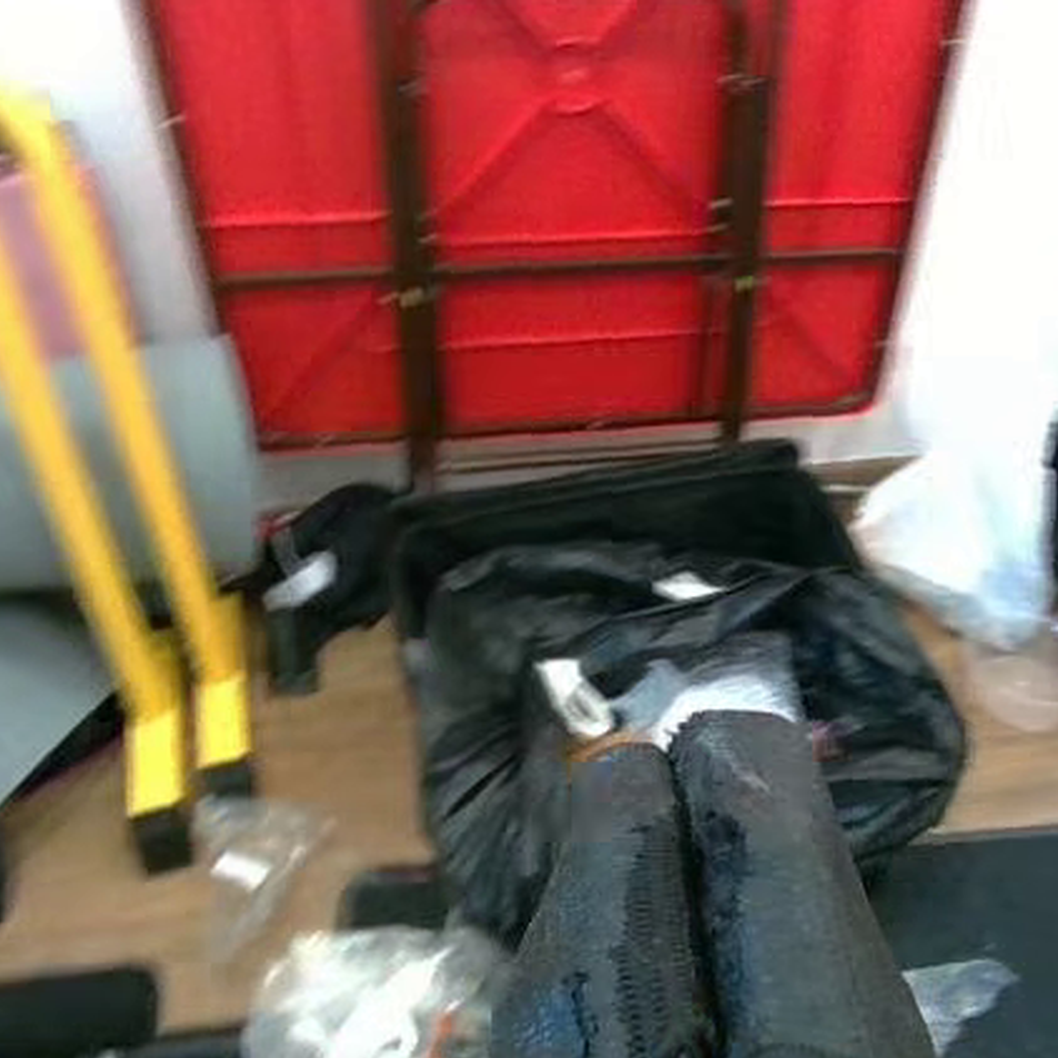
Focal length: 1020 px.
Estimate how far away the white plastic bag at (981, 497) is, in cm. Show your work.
Actual span ~ 21.4 cm
Opposite edges: (874, 488), (1049, 504)
Apparent span = sqrt((1049 - 874)**2 + (504 - 488)**2) = 176 px
Depth = focal length * actual span / apparent span = 1020 * 21.4 / 176 = 124.0 cm
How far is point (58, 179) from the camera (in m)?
0.81
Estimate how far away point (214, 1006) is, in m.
0.92
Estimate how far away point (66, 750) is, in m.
1.10
